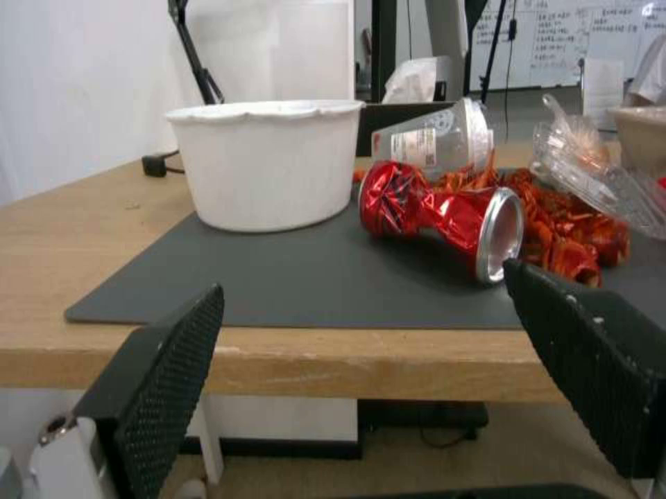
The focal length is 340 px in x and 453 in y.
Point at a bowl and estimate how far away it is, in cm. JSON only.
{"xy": [269, 165], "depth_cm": 31.3}
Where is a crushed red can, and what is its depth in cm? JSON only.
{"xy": [479, 222], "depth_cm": 22.4}
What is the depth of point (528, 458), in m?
1.115
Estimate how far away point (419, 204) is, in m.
0.250
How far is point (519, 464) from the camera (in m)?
1.101
